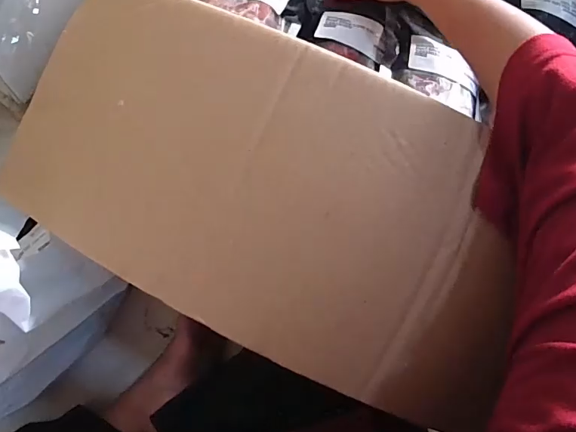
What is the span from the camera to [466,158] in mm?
307

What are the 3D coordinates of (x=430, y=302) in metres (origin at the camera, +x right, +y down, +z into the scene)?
(0.098, 0.060, 0.304)

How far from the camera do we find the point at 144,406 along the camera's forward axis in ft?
1.866

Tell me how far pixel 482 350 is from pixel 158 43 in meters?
0.319

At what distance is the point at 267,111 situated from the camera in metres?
0.311

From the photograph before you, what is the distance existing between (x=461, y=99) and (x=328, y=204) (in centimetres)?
20.7

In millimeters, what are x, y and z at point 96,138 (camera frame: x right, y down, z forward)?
(-140, -56, 316)

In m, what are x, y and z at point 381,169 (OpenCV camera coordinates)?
(0.063, -0.030, 0.307)

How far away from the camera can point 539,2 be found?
48.0cm

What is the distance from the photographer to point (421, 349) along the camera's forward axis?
0.300 m

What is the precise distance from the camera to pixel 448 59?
43.9 cm

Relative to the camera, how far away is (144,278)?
31.2 centimetres

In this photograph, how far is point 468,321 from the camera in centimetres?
29.7

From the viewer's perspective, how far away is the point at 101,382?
0.588 metres
